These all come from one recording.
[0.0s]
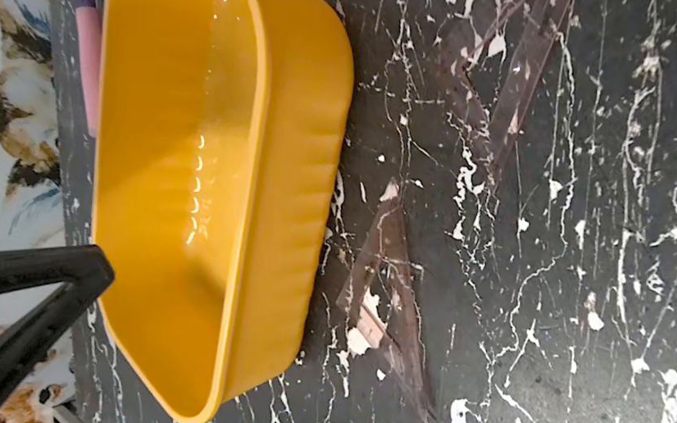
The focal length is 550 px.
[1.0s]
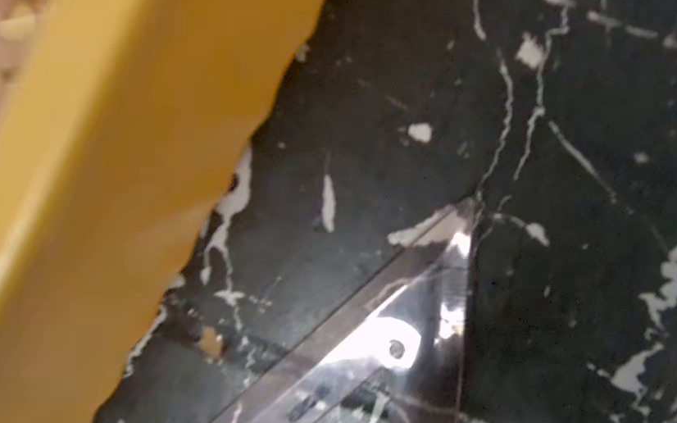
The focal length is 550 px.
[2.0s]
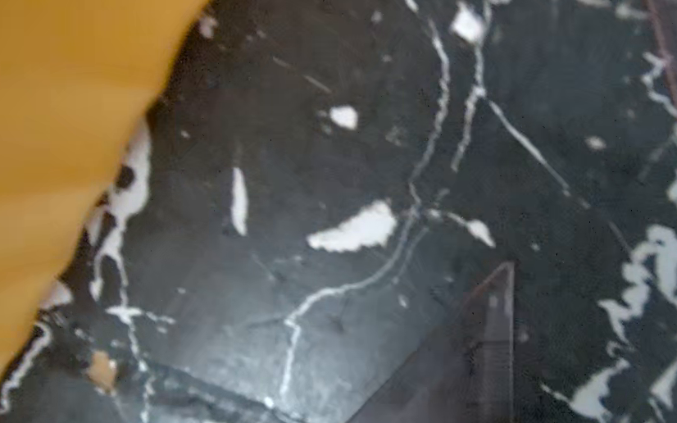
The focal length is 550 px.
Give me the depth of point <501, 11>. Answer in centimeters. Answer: 8.1 cm.
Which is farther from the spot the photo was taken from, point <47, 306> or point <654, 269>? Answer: Point <47, 306> is more distant.
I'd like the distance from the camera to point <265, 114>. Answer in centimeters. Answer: Looks like 9.3 cm.
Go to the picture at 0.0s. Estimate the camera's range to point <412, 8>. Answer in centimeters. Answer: About 27.8 cm from the camera.
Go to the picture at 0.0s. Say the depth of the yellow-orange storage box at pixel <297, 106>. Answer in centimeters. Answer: The camera is 28.7 cm from the yellow-orange storage box at pixel <297, 106>.
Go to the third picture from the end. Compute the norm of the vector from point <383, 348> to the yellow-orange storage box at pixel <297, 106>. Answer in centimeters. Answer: Just about 13.3 cm.
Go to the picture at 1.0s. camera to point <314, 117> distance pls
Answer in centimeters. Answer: 11.4 cm or so.
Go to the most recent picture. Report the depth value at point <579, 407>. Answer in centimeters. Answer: Estimated at 8.4 cm.
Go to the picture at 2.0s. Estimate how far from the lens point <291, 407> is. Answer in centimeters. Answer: About 9.9 cm from the camera.
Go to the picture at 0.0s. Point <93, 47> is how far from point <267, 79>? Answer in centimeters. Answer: I get 32.3 cm.
